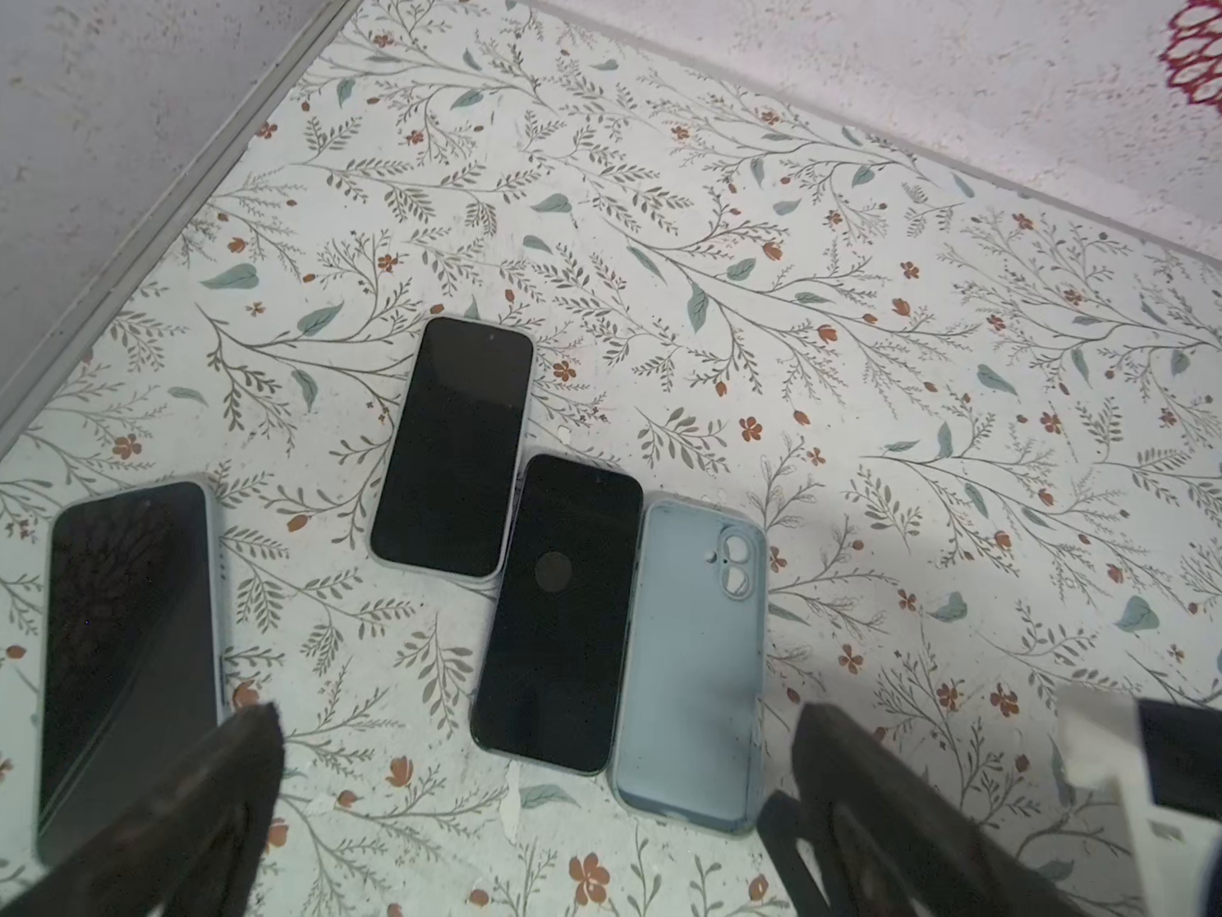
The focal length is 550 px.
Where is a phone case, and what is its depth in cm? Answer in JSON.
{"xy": [686, 761], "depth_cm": 27.9}
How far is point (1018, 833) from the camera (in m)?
0.288
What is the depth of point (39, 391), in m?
0.312
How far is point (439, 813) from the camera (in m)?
0.257
